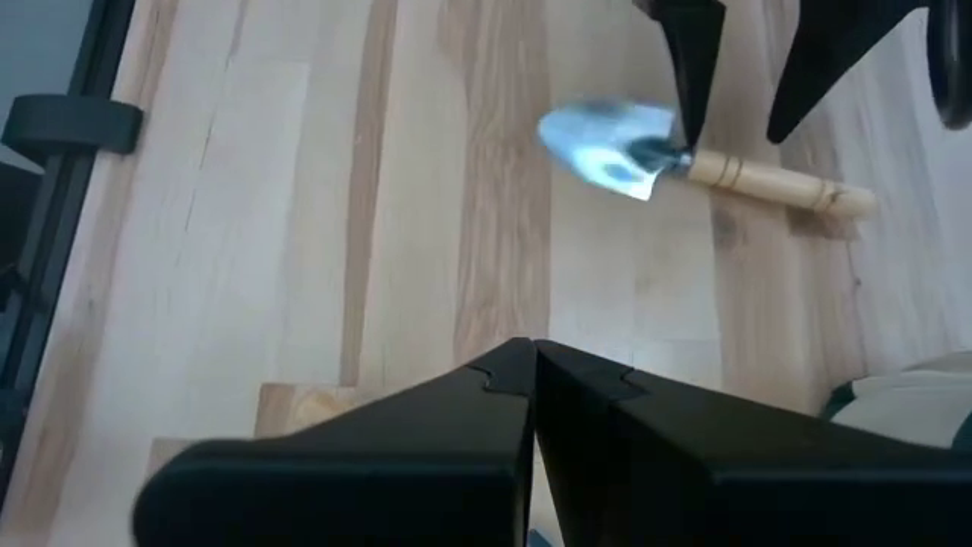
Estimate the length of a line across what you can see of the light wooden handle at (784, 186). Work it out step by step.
Actual span ≈ 10.0 cm
Edge pixels: (693, 164), (873, 209)
Apparent span = √((873 - 693)² + (209 - 164)²) = 186 px
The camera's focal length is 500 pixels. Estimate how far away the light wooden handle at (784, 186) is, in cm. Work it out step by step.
Depth = focal length · actual span / apparent span = 500 · 10.0 / 186 = 26.9 cm
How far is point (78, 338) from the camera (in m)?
0.225
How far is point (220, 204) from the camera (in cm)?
24.5
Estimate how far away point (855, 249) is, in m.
0.265
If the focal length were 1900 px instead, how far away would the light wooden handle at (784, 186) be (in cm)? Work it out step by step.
Depth = focal length · actual span / apparent span = 1900 · 10.0 / 186 = 102.2 cm
